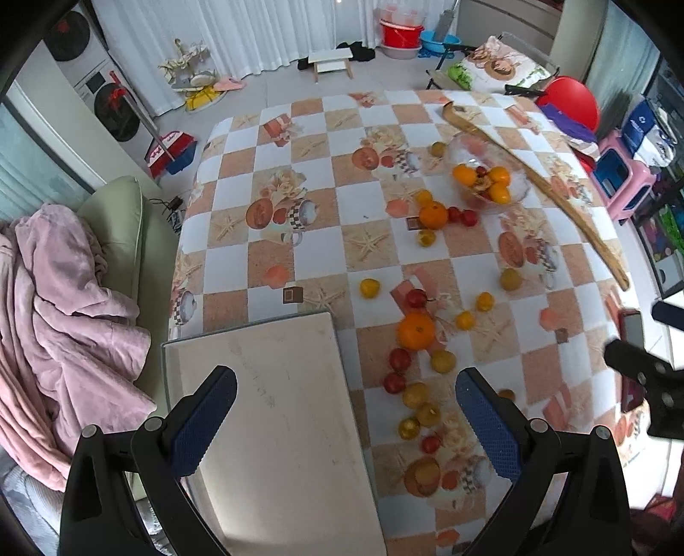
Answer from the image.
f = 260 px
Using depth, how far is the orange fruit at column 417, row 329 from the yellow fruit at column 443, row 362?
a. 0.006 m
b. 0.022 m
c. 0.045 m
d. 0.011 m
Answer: c.
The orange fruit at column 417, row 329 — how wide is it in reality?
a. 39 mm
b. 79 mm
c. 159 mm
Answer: a.
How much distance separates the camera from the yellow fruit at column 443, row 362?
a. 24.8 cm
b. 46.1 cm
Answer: a.
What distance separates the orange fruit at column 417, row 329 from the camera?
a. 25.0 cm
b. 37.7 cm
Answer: a.
